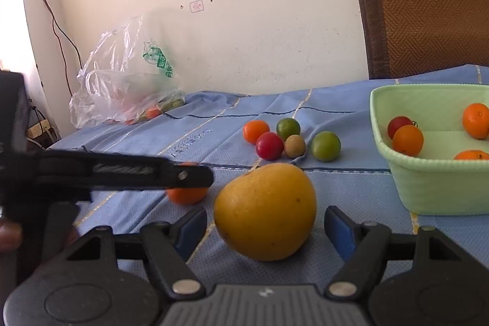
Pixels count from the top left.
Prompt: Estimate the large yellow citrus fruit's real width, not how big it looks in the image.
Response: 5.4 cm

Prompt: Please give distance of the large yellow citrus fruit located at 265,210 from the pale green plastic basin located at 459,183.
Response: 11.4 cm

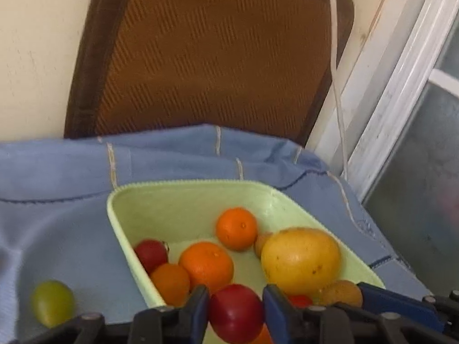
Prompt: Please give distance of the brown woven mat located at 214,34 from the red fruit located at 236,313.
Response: 33.4 cm

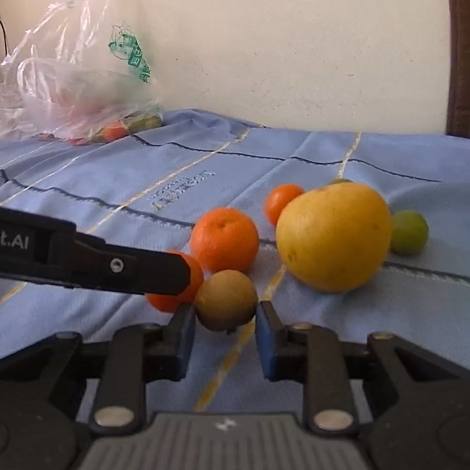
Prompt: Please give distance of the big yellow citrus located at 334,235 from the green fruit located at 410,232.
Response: 7.7 cm

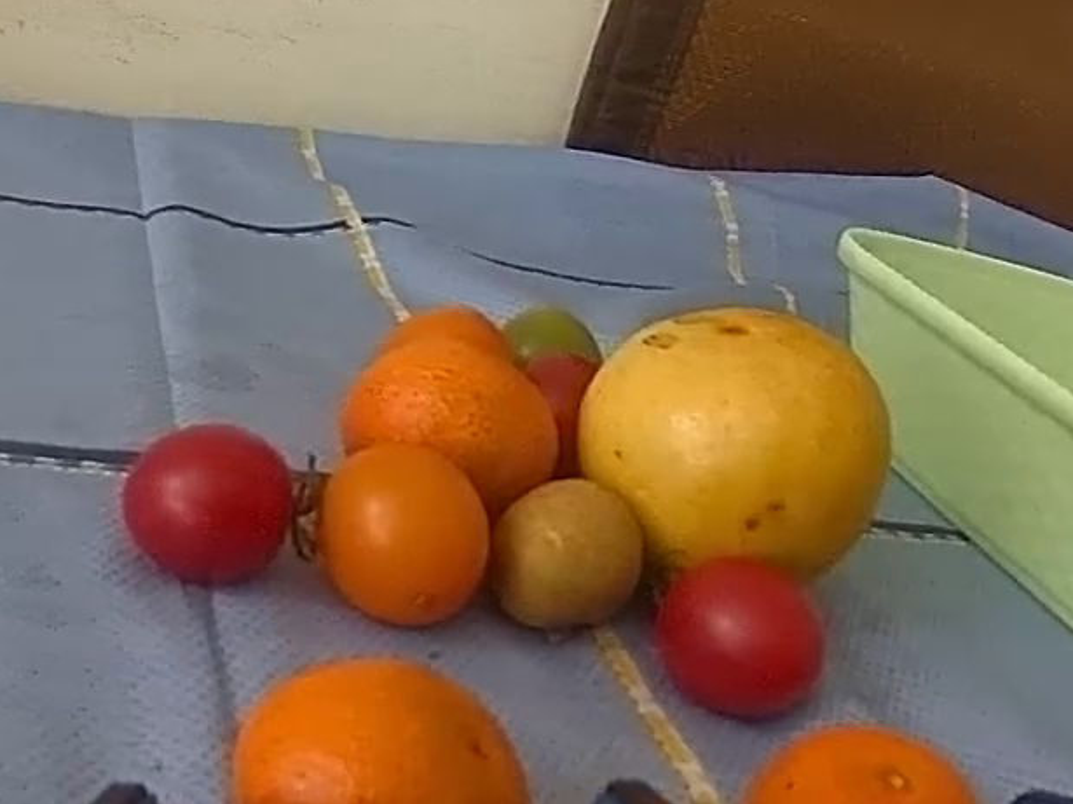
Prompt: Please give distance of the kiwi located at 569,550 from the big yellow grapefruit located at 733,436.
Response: 3.7 cm

